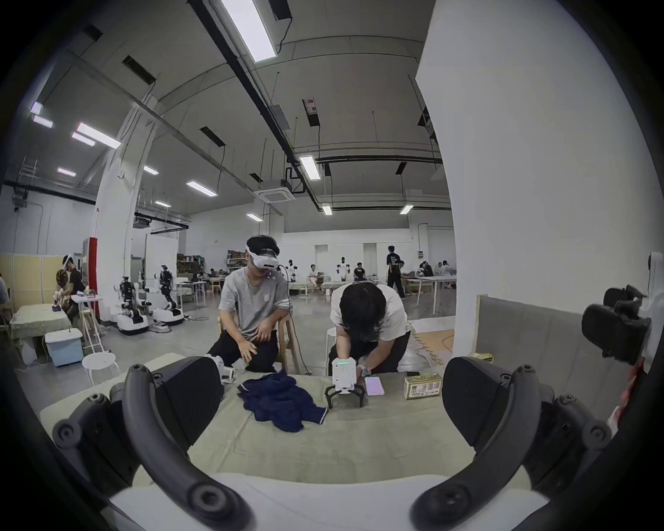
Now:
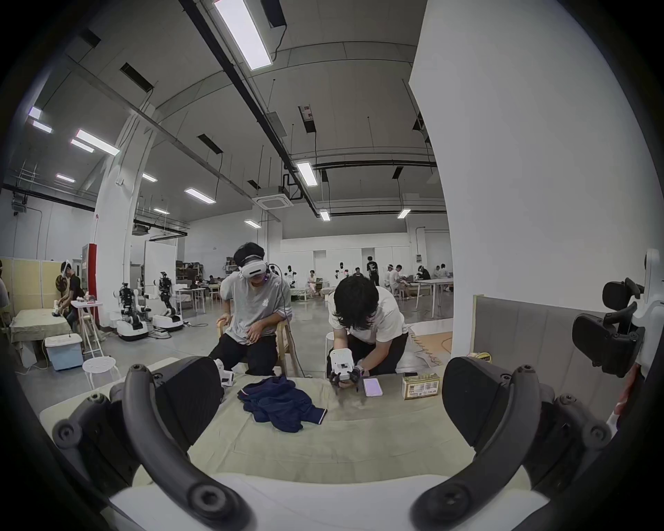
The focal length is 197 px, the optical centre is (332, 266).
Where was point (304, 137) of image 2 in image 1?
[307, 130]
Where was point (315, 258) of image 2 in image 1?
[316, 252]
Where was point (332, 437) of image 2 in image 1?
[333, 438]
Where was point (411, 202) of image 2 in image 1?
[414, 197]
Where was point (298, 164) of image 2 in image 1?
[301, 157]
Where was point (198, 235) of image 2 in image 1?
[199, 228]
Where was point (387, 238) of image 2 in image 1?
[389, 234]
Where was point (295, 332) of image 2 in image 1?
[297, 328]
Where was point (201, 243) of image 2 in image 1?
[203, 236]
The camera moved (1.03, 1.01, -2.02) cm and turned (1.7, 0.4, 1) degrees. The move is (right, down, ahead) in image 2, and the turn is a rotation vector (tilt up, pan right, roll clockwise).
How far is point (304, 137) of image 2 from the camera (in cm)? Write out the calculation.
Same point in image 1: (307, 130)
Lens distortion: too large to triangulate
Depth by eye ≈ 528.7 cm
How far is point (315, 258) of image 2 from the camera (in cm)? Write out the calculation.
Same point in image 1: (316, 252)
Lens distortion: small
Without the rotation = (316, 252) rotated by (-1.7, -0.4, -1) degrees = (314, 258)
Shift in x = 314 - 315 = -1 px, too small to triangulate
Depth by eye ≈ 884.9 cm
